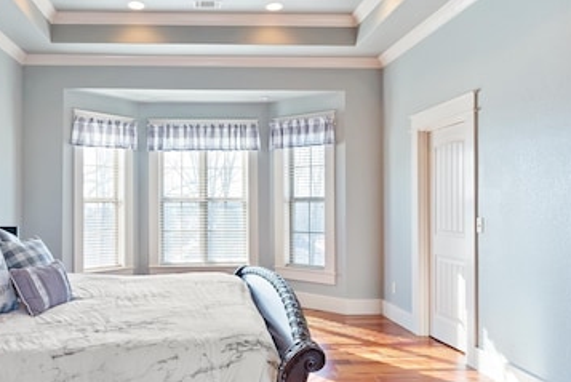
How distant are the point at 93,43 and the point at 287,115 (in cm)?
234

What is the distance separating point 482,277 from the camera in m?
3.88

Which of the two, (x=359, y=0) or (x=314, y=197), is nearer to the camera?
(x=359, y=0)

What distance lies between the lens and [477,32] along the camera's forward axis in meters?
3.94

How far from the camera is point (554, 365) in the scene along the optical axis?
10.3 feet

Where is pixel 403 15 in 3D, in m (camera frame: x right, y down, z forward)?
(0.94, -1.43, 4.35)

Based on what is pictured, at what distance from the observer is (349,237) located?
18.1ft

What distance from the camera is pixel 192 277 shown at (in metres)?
2.94

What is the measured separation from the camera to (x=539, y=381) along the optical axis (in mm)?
3235

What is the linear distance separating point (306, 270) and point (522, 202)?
2754mm

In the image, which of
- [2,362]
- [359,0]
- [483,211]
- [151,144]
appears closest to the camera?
[2,362]

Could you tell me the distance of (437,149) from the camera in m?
4.68

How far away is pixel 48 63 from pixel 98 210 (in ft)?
5.35

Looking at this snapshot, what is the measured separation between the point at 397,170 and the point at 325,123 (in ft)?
3.08

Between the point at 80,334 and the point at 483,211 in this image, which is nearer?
the point at 80,334

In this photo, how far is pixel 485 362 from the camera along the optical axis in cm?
377

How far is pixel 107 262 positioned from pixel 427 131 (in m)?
3.59

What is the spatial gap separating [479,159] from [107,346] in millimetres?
3173

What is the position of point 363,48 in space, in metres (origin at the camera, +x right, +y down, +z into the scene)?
(0.74, -1.40, 5.17)

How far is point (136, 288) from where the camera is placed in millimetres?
2641

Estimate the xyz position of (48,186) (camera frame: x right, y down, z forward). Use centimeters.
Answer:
(-243, -5, 480)

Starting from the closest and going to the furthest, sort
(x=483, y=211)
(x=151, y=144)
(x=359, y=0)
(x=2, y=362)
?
(x=2, y=362) < (x=483, y=211) < (x=359, y=0) < (x=151, y=144)

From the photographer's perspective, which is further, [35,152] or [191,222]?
[191,222]
